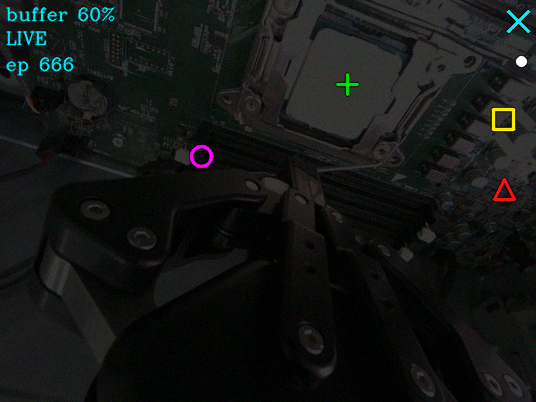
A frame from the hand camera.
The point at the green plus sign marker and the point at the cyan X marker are 0.067 m apart.
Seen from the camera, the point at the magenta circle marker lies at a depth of 0.170 m.
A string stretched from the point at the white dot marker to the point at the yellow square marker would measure 0.025 m.
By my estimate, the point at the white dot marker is 0.137 m from the camera.
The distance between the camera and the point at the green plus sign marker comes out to 0.143 m.
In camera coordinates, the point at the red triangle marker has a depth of 0.184 m.
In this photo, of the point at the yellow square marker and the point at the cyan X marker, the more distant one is the point at the yellow square marker.
